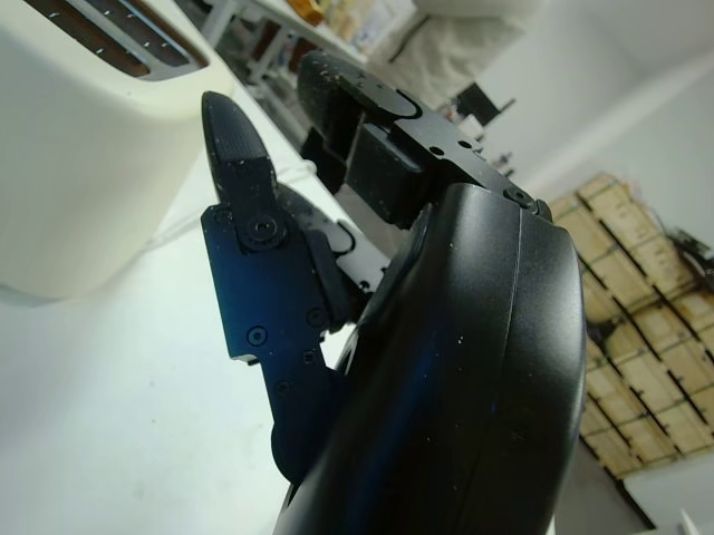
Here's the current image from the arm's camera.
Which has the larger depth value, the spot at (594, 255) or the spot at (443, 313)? The more distant is the spot at (594, 255).
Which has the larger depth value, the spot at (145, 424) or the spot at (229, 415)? The more distant is the spot at (229, 415).
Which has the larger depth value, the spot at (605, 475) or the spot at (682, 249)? The more distant is the spot at (605, 475).
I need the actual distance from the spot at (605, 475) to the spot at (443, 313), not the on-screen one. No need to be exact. I get 13 feet.
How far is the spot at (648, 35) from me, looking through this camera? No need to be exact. 9 feet.
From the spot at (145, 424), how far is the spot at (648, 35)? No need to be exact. About 13 feet, straight-line.
